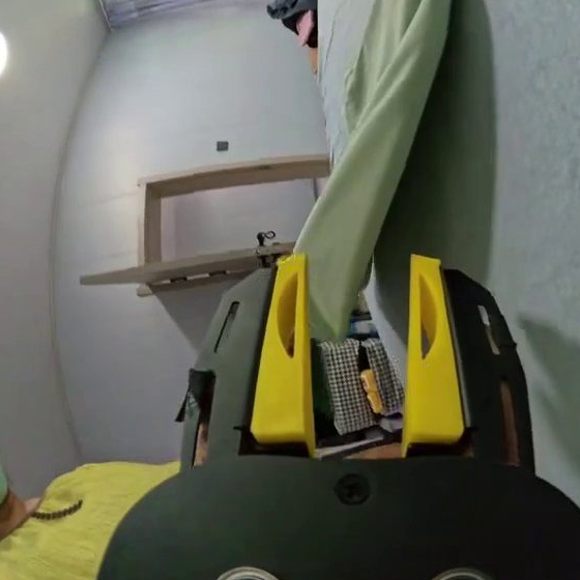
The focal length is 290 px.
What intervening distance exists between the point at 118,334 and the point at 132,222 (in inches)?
42.41

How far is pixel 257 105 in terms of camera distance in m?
2.68

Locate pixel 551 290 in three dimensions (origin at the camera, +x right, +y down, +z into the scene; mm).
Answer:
(160, 3, 129)

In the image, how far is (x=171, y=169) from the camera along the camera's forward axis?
8.809 feet

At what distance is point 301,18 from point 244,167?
1.42m

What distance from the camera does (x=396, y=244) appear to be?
0.36m

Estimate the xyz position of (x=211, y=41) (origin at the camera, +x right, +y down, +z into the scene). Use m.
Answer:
(-1.141, -2.922, 2.724)

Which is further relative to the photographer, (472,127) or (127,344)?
(127,344)

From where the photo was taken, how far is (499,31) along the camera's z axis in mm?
112

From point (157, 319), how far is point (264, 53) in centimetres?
306.2

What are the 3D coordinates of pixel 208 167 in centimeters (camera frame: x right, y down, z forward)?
(-82.5, -115.3, 263.6)

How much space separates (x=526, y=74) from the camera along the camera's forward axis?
106 mm

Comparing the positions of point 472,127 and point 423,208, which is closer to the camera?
point 472,127

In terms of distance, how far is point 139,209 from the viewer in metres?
2.56

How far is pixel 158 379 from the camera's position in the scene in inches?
103.73

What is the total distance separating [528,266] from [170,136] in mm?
3316

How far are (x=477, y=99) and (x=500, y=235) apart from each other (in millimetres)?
110

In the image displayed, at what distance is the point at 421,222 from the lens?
29.3 centimetres

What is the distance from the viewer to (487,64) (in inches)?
5.38

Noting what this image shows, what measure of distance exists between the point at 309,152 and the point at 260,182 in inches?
23.64

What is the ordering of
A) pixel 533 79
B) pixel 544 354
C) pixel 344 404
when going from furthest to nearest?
pixel 344 404, pixel 544 354, pixel 533 79

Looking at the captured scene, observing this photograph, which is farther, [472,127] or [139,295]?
[139,295]

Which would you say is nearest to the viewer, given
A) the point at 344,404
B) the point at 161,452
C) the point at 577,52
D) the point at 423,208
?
the point at 577,52
